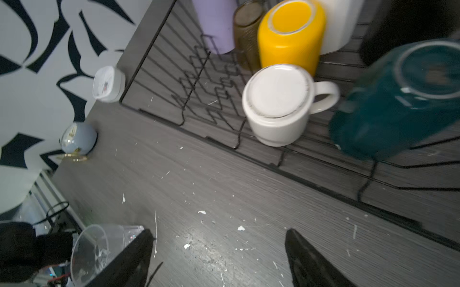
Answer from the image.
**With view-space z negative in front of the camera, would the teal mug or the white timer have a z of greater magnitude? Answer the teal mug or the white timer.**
the white timer

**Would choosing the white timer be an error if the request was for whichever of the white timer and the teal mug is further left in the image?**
no

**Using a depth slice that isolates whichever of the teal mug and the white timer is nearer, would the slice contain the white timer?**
no

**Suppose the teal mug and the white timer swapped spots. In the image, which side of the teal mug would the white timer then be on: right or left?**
right

